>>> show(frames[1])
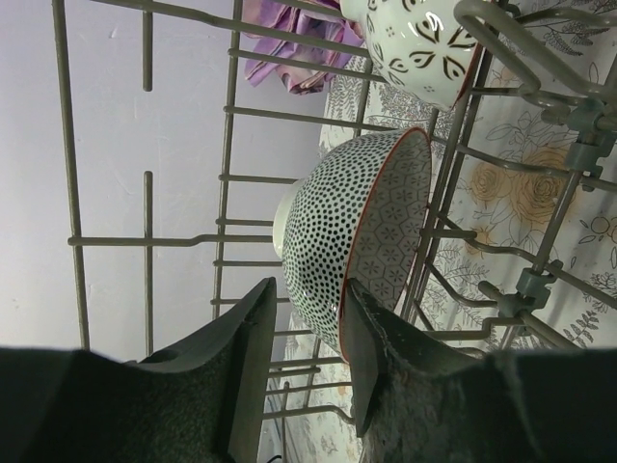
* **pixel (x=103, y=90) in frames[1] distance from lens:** 19.2in
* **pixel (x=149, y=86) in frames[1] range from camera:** 7.4in
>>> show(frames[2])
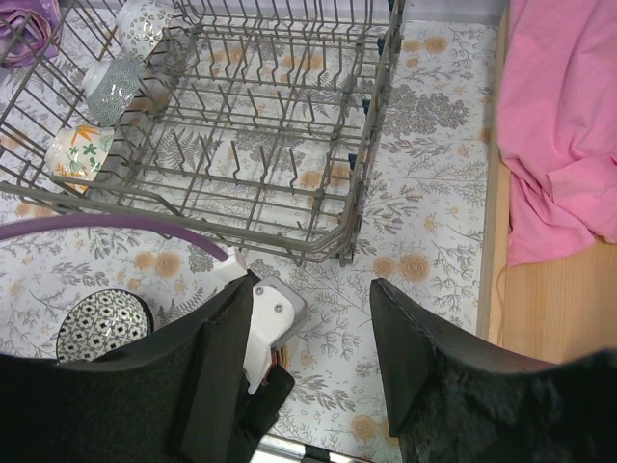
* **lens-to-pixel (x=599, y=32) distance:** 15.5in
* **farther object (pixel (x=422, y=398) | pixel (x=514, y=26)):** pixel (x=514, y=26)
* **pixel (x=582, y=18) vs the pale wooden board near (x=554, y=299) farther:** the pale wooden board near (x=554, y=299)
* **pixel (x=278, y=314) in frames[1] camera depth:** 27.0in
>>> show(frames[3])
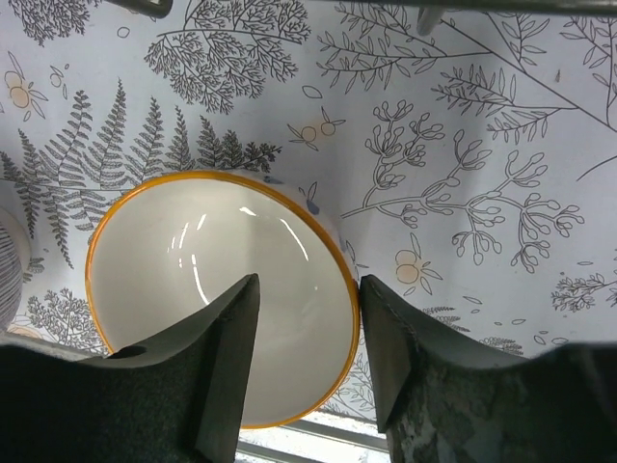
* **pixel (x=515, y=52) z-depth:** 5.7in
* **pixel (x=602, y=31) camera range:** 5.4in
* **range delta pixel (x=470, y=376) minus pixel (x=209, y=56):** -4.6in
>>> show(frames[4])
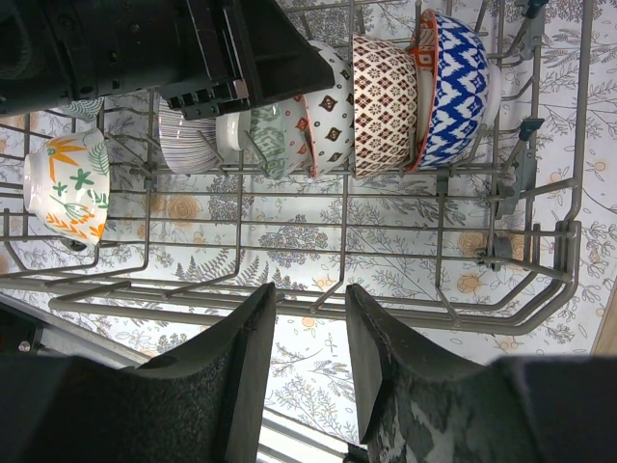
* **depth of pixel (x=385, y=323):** 3.7in
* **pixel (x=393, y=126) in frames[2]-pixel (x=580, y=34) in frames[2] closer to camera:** pixel (x=580, y=34) in frames[2]
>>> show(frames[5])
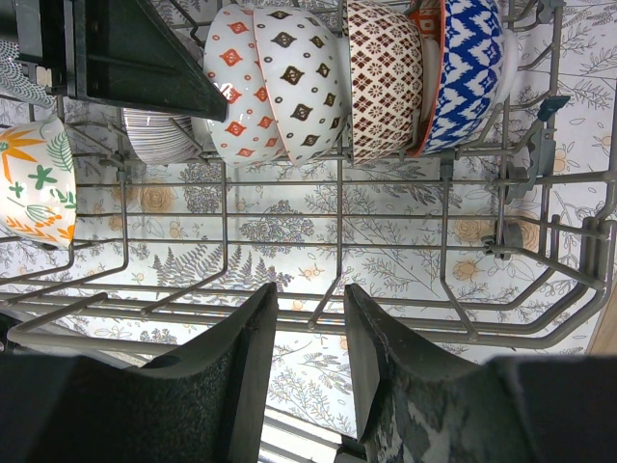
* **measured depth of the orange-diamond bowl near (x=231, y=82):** 9.1in
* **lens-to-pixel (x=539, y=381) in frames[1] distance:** 1.3in
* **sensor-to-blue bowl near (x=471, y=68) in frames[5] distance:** 8.0in
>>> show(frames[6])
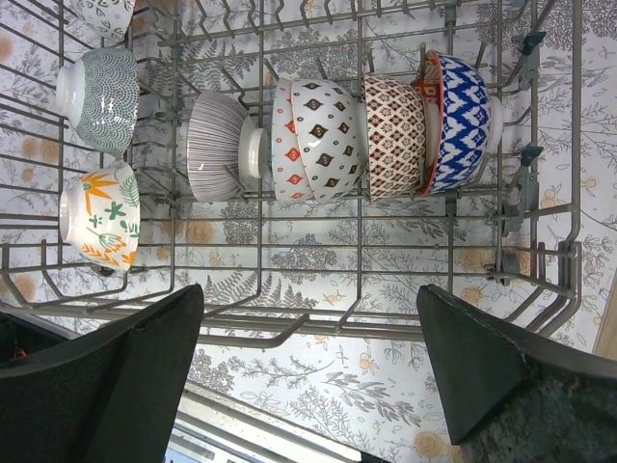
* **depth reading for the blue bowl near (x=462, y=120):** 10.3in
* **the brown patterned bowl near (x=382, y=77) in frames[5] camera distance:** 8.7in
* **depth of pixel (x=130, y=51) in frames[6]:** 15.4in
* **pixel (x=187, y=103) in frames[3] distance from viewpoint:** 6.9in
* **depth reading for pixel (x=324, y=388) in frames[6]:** 16.7in
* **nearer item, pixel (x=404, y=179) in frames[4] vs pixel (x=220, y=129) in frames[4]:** pixel (x=220, y=129) in frames[4]
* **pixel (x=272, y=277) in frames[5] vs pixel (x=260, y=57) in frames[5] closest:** pixel (x=260, y=57) in frames[5]
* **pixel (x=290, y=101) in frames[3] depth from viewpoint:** 6.5in
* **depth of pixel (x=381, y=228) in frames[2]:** 21.3in
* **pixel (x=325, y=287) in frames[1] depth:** 5.6in
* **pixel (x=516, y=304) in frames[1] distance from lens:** 6.6in
